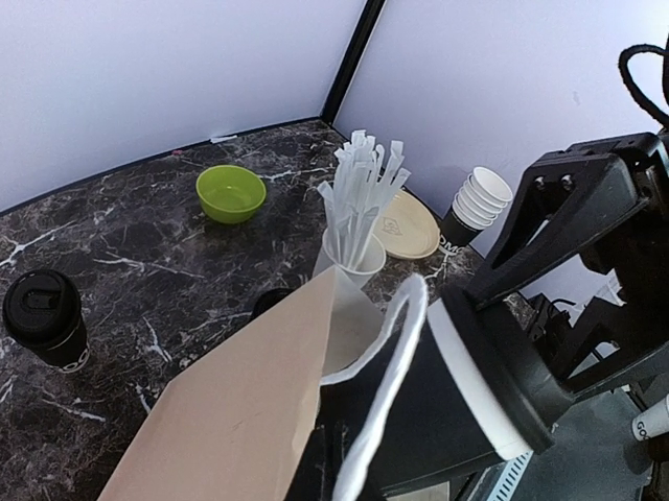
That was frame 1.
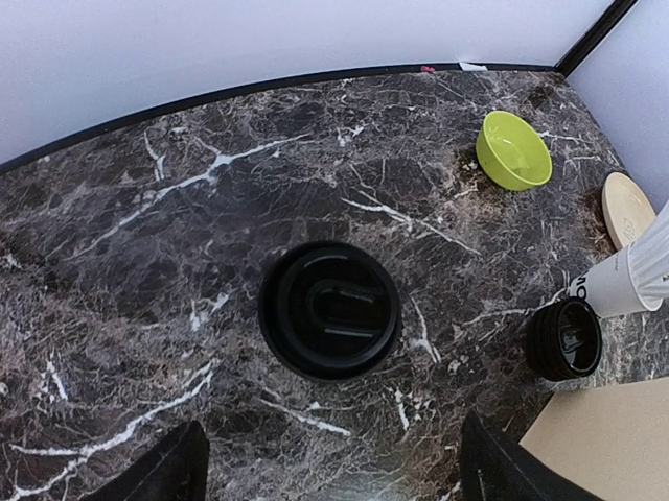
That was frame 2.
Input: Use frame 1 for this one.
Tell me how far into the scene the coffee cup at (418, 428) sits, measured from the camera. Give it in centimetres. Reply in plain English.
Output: Relative to the camera, the coffee cup at (418, 428) sits at a depth of 11.8 centimetres.
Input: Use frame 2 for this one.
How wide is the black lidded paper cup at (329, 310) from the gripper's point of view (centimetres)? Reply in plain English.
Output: The estimated width of the black lidded paper cup at (329, 310) is 8.1 centimetres.
